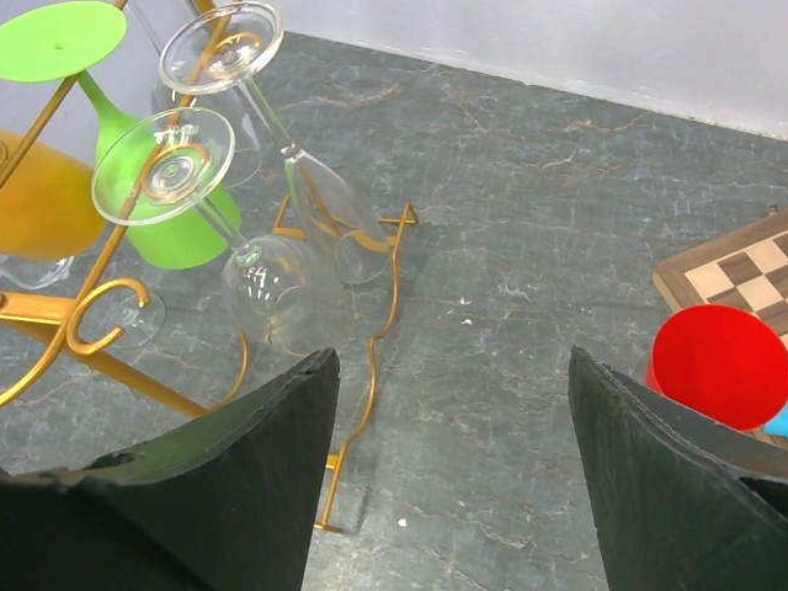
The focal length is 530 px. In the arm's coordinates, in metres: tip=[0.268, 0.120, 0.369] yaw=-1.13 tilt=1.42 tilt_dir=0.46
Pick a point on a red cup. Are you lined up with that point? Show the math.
Red cup: pixel (718, 363)
Going straight down, the gripper lands at: (520, 528)
Offset right in the image ≈ 0.148 m
Offset up in the image ≈ 0.084 m
Image right, in the arm's axes = (cos(yaw), sin(yaw)) = (cos(-1.13), sin(-1.13)) = (0.427, -0.904)
Image up, in the arm's axes = (-sin(yaw), cos(yaw)) = (0.904, 0.427)
Move = offset right × image right + offset up × image up = 0.148 × (0.427, -0.904) + 0.084 × (0.904, 0.427) = (0.139, -0.098) m
New position = tip + move = (0.268, 0.120) + (0.139, -0.098) = (0.407, 0.022) m
Distance to move = √(0.139² + (-0.098)²) = 0.170 m
Lined up (within 0.02 m)? 0.170 ≥ 0.02, so no
